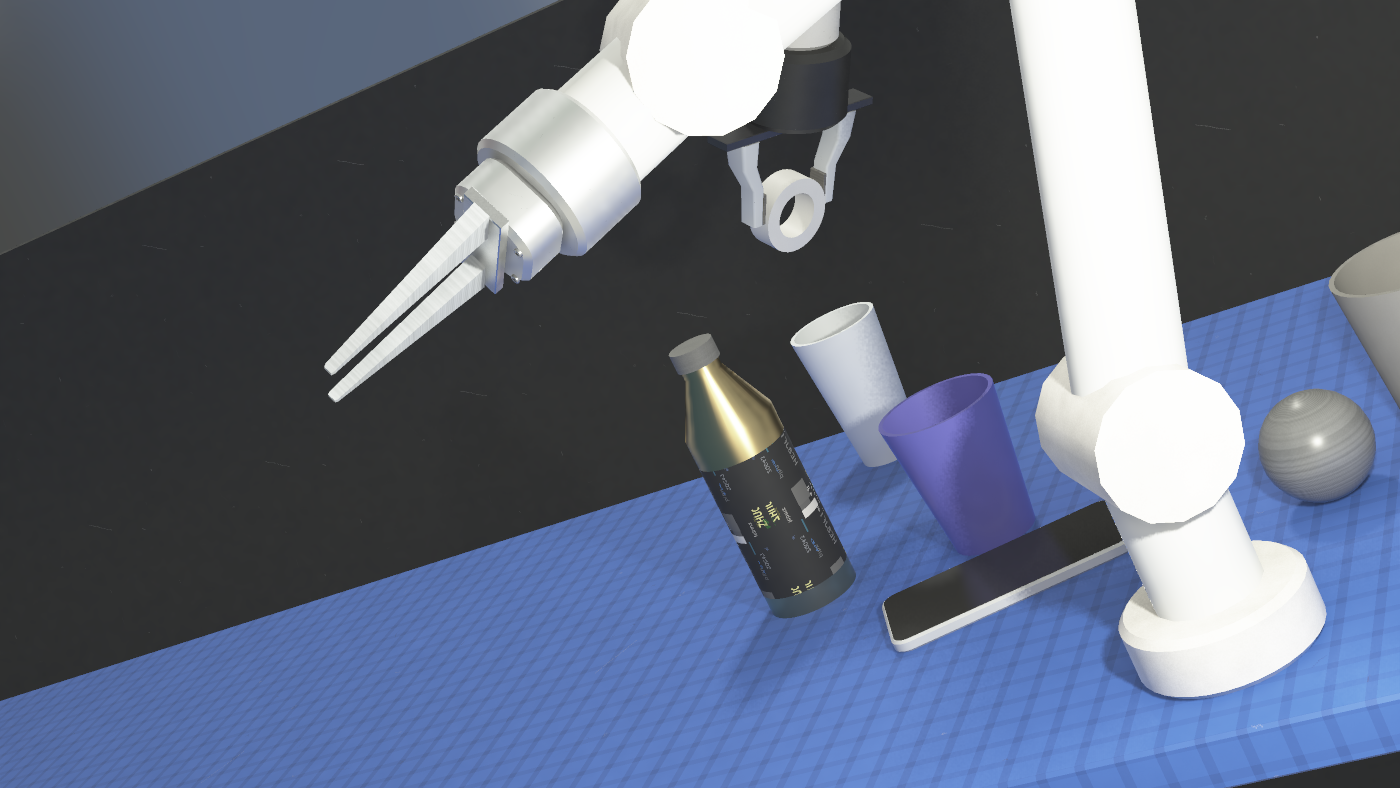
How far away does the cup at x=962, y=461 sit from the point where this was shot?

1.34 meters

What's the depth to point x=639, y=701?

1.40 meters

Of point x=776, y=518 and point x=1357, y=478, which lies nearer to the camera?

point x=1357, y=478

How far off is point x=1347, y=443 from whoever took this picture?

1.18 meters

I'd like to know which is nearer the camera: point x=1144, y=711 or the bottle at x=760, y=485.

point x=1144, y=711

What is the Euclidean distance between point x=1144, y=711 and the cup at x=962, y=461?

0.28 meters

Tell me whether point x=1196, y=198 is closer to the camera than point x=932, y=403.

no

